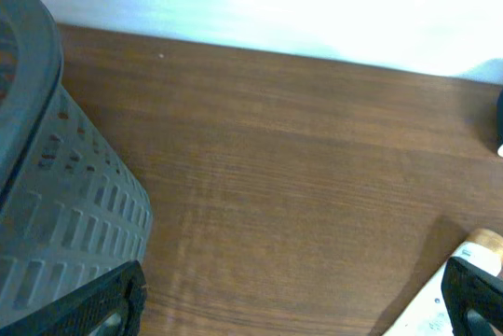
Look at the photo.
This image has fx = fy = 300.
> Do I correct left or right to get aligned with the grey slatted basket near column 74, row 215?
Left, that's it.
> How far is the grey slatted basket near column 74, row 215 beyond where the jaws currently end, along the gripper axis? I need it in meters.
0.113 m along the approach axis.
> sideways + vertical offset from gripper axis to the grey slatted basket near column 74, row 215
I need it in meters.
Shift 0.163 m to the left and 0.056 m down.
